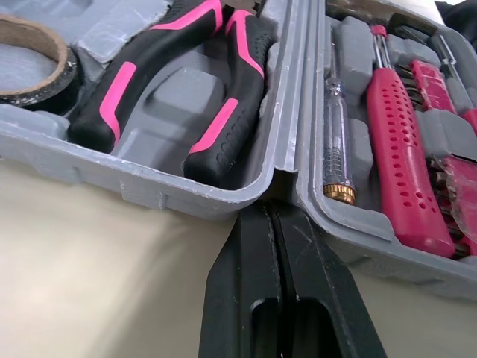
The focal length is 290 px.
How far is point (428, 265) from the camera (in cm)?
8.4
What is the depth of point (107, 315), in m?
0.075
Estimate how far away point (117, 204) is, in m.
0.090
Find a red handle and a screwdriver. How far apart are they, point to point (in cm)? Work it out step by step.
Red handle: at (410, 205), depth ≈ 9.7 cm
Screwdriver: at (338, 188), depth ≈ 9.5 cm
Gap in the image plane ≈ 2.6 cm
Depth gap = 9.7 - 9.5 = 0.2 cm
Distance = √(gap in the image plane² + depth gap²) = √(2.6² + 0.2²) = 2.6 cm
